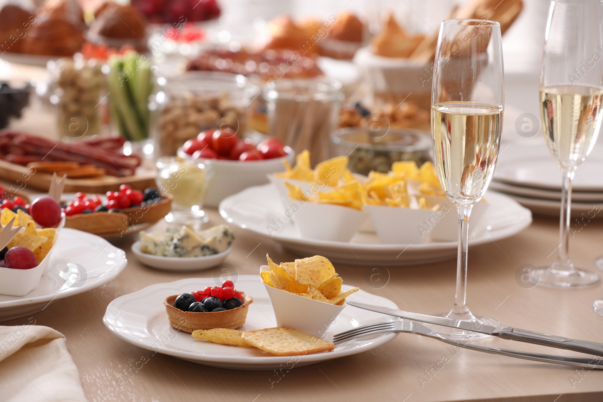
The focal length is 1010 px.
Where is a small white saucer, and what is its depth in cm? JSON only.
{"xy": [179, 260], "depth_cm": 81.6}
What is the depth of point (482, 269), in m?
0.846
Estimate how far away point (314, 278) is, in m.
0.698
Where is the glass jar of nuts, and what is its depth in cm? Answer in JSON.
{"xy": [201, 107], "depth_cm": 112.5}
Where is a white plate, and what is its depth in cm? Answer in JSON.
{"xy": [366, 245], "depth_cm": 82.3}
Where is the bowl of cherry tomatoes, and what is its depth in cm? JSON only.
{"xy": [236, 161], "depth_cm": 102.4}
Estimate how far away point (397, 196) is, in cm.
85.2
